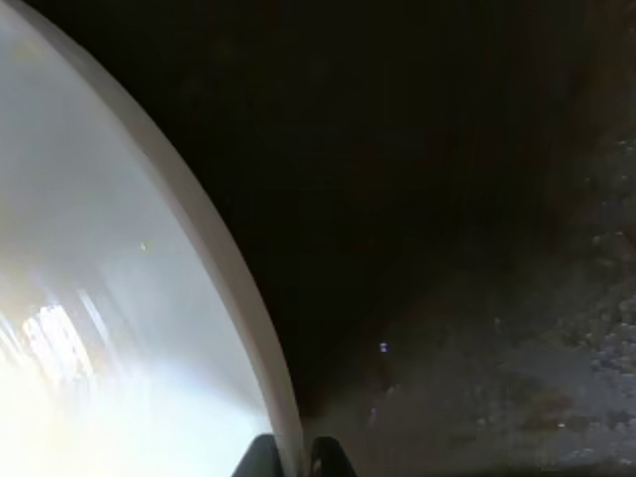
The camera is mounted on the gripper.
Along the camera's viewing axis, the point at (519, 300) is 8.9 centimetres out.
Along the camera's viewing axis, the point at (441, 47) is 8.2 centimetres out.
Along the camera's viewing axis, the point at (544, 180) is 8.3 centimetres out.
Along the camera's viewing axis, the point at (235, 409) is 11.2 centimetres out.
